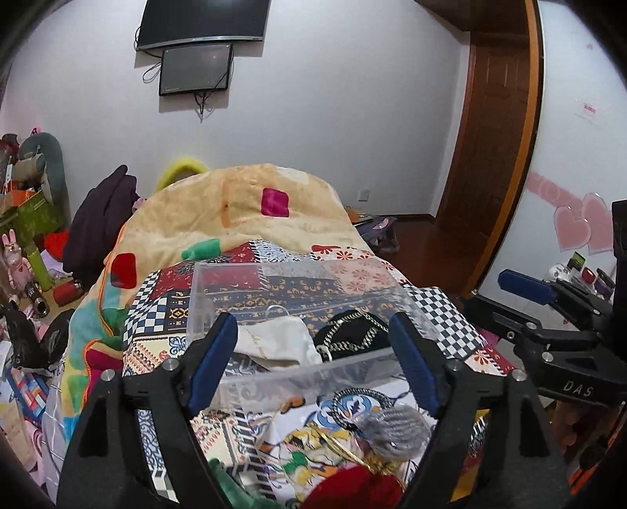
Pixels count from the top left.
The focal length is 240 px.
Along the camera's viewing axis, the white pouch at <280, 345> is 23 cm out.
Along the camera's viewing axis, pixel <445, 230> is 205 cm out.
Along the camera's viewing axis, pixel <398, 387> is 25 cm out.
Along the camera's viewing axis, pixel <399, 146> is 169 cm out.
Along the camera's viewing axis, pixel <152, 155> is 110 cm out.
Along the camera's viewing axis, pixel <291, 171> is 79 cm out.
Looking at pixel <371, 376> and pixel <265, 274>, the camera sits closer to pixel <371, 376>.
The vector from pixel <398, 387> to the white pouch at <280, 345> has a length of 15 cm.
